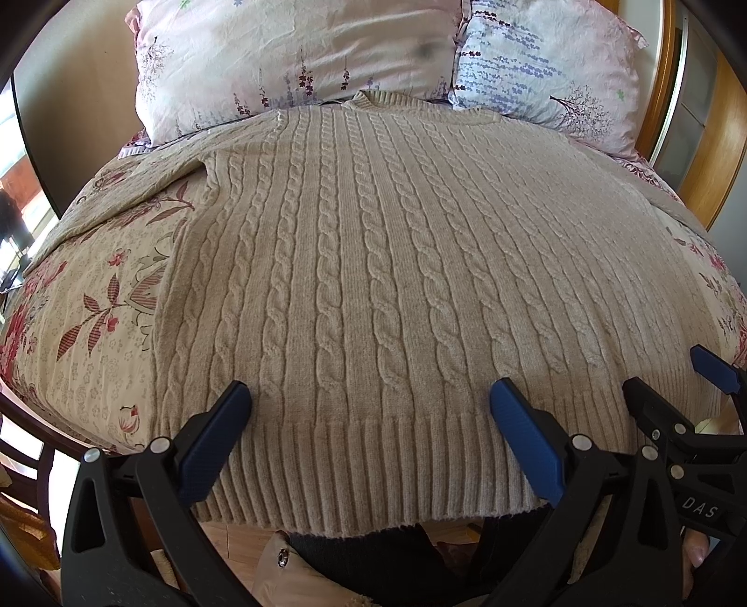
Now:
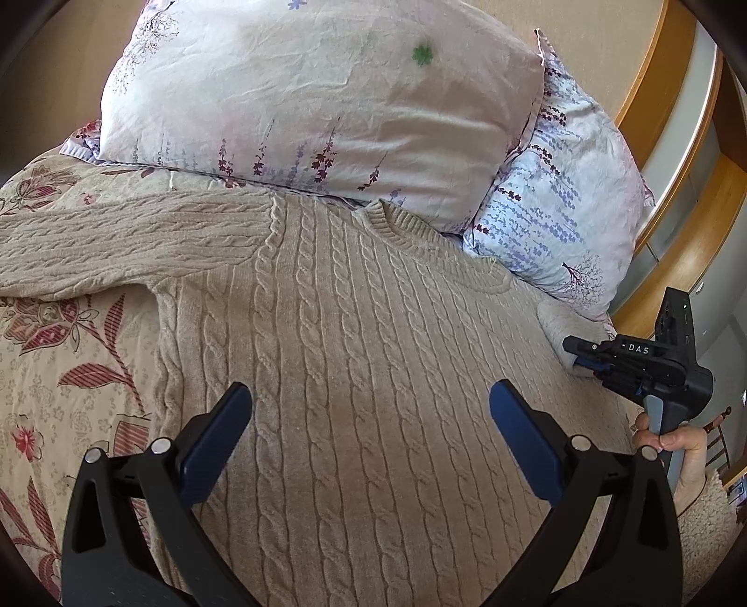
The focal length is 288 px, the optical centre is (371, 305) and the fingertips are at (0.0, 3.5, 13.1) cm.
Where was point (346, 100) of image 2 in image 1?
[299, 38]
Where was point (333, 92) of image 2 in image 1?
[289, 37]
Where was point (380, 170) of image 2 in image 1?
[348, 70]
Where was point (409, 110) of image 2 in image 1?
[346, 25]
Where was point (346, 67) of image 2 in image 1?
[290, 20]
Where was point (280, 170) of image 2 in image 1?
[280, 97]
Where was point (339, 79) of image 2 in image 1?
[289, 28]
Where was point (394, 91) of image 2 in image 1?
[329, 19]
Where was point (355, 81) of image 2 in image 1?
[299, 25]
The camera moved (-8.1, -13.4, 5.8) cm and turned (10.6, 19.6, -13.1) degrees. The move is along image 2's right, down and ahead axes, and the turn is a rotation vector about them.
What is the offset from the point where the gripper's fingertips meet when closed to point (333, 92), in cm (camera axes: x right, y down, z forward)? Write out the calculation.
Match in image 1: (289, 37)
Lens distortion: noticeable, but triangulation still works here
Without the rotation = (289, 37) rotated by (-10.6, -19.6, 13.1) degrees = (250, 77)
Disparity in x = 250 − 333 = -83 px
Pixels from centre = 250 − 371 = -121 px
Depth = (focal length × move right − pixels from centre × move ahead) / disparity = (288 × (-8.1) − (-121) × 5.8) / (-83) = (-2332.8 − (-701.8)) / (-83) = -1631 / (-83) = 19.7 cm
Right of the camera ≈ -3.3 cm
Down from the camera ≈ -18.3 cm
From the fingertips = (right, down, depth) − fingertips = (-3.3, -18.3, 19.7) − (0.0, 3.5, 13.1) = (-3.3, -21.8, 6.6) cm
Is that point where the fingertips would close? no
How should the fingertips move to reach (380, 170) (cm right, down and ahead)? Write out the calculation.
Match in image 1: (348, 70)
Lens distortion: too large to triangulate
Depth by eye ≈ 27.8 cm
Right of the camera ≈ 0.9 cm
Down from the camera ≈ -14.1 cm
From the fingertips = (right, down, depth) − fingertips = (0.9, -14.1, 27.8) − (0.0, 3.5, 13.1) = (0.9, -17.6, 14.7) cm
Is that point where the fingertips would close? no
